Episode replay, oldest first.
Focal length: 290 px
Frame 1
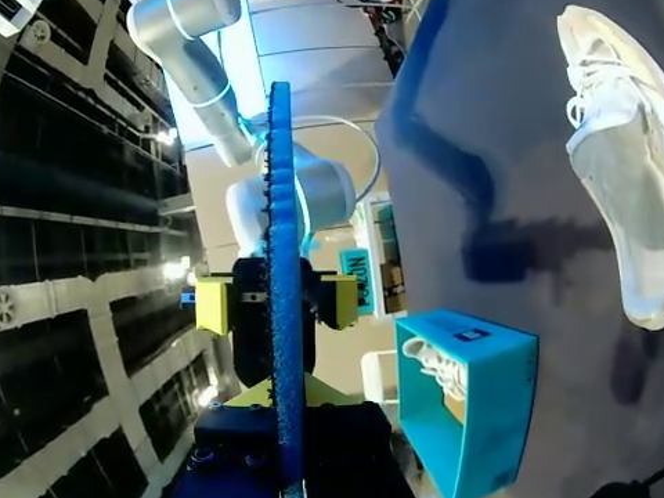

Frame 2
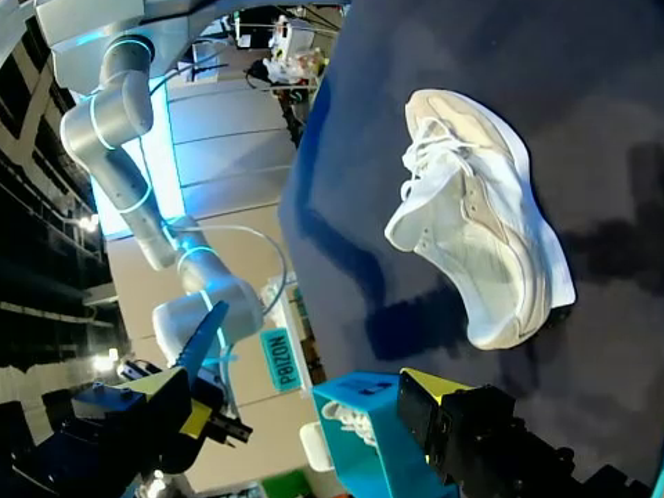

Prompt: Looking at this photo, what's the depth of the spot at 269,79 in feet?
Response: 8.0 ft

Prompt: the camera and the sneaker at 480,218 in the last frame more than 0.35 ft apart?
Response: Yes

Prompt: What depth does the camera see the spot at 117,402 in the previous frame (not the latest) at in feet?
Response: 11.3 ft

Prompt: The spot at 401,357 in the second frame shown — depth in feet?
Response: 1.8 ft

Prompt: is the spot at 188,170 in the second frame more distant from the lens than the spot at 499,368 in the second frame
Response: Yes

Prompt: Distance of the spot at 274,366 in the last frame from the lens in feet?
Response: 5.6 ft

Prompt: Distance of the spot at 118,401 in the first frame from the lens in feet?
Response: 11.5 ft

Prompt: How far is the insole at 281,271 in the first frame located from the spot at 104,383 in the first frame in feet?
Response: 17.5 ft

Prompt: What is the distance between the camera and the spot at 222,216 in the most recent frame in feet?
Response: 7.2 ft

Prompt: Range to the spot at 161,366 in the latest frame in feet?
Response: 6.2 ft

